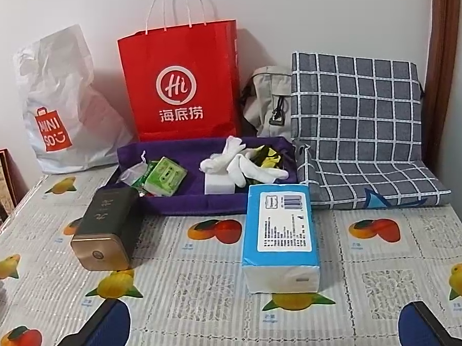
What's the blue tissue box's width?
87 mm

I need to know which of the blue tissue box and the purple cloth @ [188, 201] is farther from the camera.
the purple cloth

